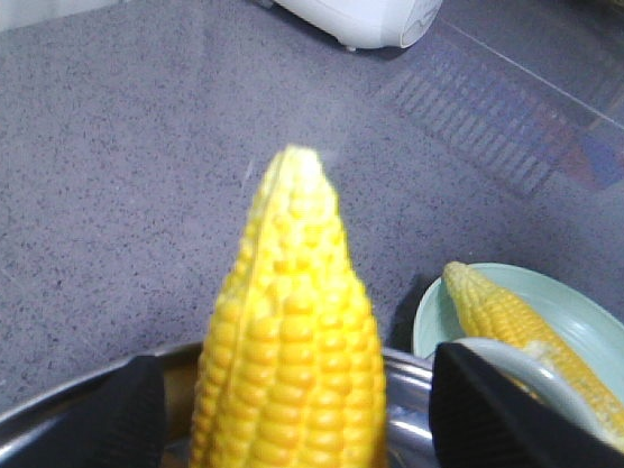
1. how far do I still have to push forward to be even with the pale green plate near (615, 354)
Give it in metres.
approx. 0.206 metres
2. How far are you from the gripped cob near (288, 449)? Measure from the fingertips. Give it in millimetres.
approx. 24 millimetres
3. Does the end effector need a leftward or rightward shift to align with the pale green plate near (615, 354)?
right
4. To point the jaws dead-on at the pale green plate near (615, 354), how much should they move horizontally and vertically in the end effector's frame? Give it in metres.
right 0.212 metres, down 0.127 metres
